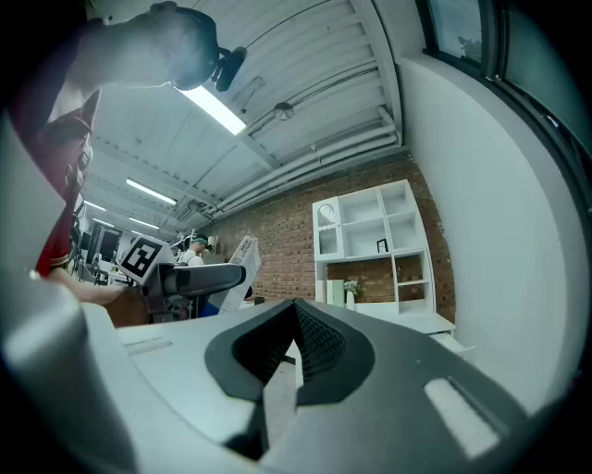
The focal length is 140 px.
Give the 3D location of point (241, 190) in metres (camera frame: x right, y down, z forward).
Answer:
(-0.954, -0.761, 2.297)

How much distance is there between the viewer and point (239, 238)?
2719mm

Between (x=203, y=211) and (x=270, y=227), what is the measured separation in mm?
2260

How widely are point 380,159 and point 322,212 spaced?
1.12 m

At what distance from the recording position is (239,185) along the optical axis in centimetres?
272.0

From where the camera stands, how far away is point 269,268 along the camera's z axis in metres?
2.08

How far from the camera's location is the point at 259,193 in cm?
233.8

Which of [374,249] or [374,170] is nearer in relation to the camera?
[374,249]

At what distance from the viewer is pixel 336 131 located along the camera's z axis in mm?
1616

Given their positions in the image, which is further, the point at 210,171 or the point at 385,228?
the point at 210,171

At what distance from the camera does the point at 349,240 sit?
4.842ft

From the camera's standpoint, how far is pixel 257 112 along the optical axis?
1349 millimetres

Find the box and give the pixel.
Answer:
(242,263)

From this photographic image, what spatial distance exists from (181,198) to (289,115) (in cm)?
361.0

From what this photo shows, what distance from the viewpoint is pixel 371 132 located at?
121.2cm

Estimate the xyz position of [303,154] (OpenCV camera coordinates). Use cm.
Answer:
(11.5, -124.3, 201.1)

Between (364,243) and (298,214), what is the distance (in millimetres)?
1038
